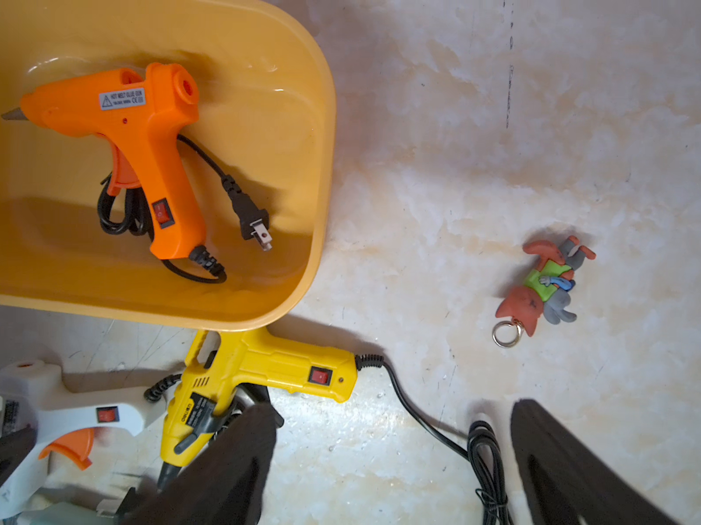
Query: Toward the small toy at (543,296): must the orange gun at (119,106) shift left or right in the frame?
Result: Right.
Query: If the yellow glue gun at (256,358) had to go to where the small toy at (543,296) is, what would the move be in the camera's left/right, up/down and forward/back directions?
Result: Right by 8.1 in; up by 1.5 in; forward by 0.5 in.
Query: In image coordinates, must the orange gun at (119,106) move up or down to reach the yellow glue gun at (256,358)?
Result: Down.
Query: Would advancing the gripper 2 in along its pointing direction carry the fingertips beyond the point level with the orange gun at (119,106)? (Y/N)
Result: N.
